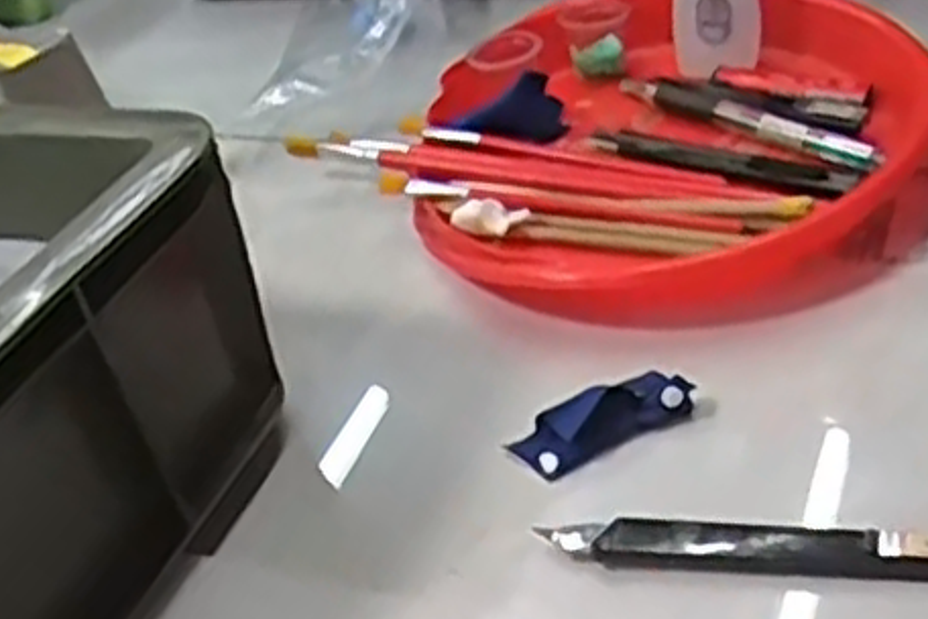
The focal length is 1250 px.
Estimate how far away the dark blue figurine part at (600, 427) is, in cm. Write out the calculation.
Edges: (516, 460), (687, 381)
Actual size ~ 6.9 cm
Apparent size = sqrt((687 - 516)**2 + (460 - 381)**2) = 188 px
Distance from the camera = focal length * actual size / apparent size = 1250 * 6.9 / 188 = 45.9 cm
